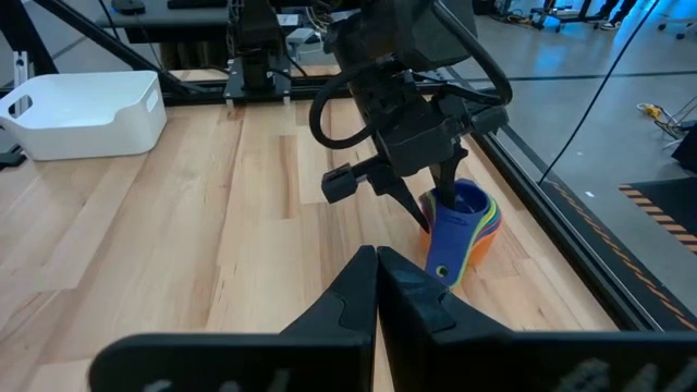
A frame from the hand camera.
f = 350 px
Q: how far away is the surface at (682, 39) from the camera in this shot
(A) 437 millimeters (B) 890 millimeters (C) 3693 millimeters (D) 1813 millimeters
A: C
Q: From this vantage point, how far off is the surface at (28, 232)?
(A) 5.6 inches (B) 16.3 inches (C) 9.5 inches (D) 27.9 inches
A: B
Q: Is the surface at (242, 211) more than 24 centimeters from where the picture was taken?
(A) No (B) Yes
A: B
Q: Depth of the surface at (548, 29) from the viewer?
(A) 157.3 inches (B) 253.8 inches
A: A
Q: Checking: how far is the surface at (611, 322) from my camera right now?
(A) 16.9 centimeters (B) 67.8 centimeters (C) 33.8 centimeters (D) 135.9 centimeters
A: C
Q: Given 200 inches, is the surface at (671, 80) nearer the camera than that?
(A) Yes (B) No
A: A
